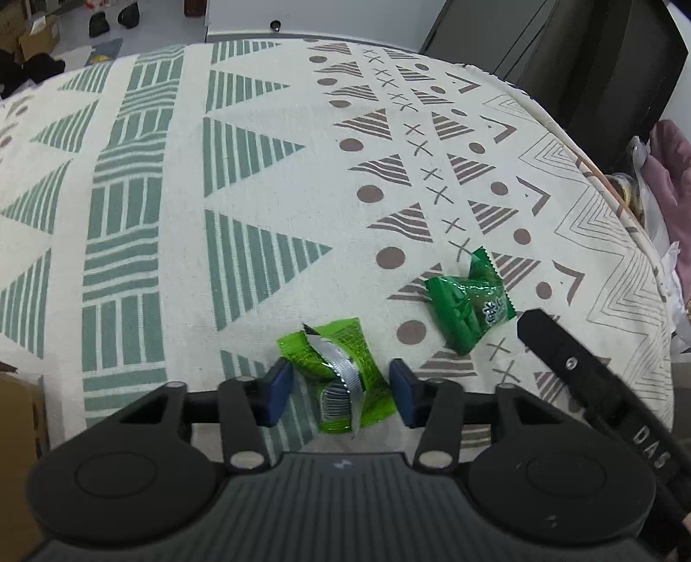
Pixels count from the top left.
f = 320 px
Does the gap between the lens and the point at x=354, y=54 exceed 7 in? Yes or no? Yes
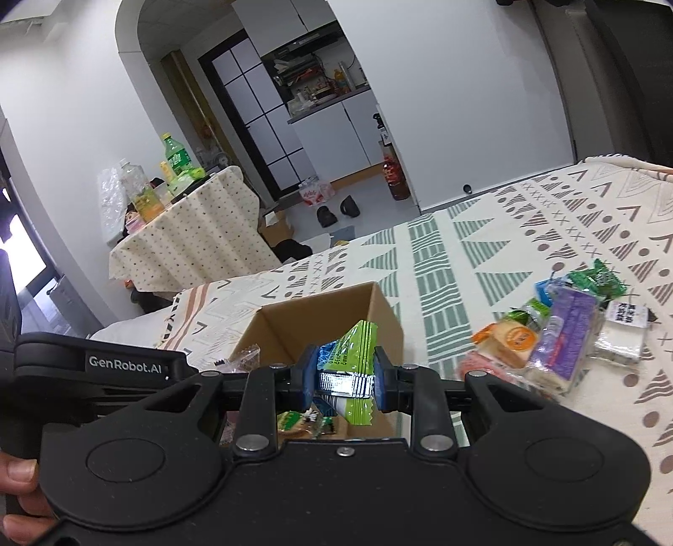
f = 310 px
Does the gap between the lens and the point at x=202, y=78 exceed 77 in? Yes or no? Yes
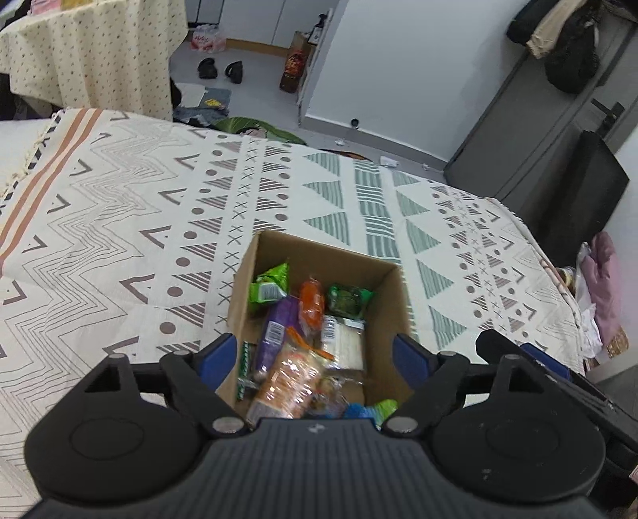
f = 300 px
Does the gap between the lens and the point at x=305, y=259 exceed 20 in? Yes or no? No
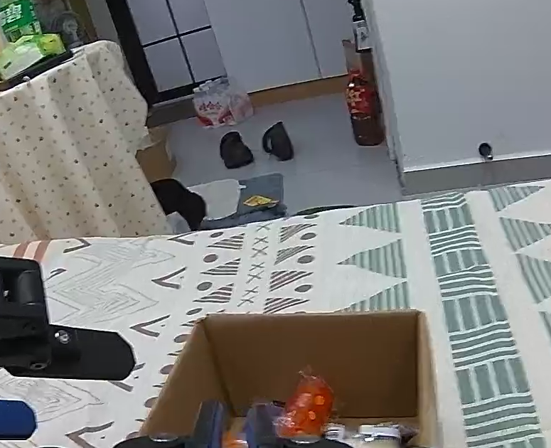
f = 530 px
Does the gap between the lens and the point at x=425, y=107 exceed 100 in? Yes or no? No
